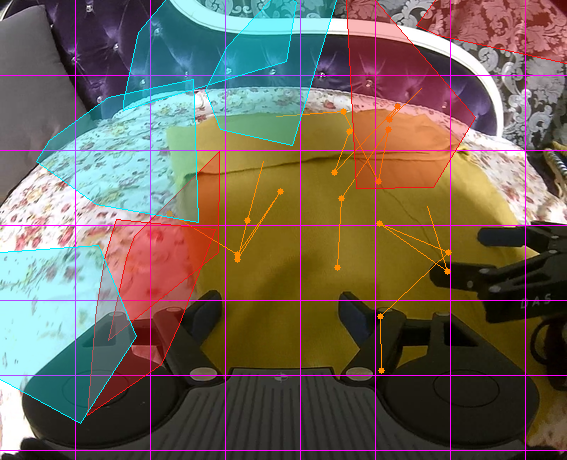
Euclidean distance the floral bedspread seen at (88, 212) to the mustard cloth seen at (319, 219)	218 millimetres.
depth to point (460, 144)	312 millimetres.
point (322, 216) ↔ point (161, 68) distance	492 millimetres.
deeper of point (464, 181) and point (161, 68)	Point (161, 68).
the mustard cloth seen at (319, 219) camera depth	214 millimetres.
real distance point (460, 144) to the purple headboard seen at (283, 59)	364 millimetres.
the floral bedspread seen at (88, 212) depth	207 millimetres.
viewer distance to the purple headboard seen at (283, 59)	441 millimetres.
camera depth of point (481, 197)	259 millimetres.
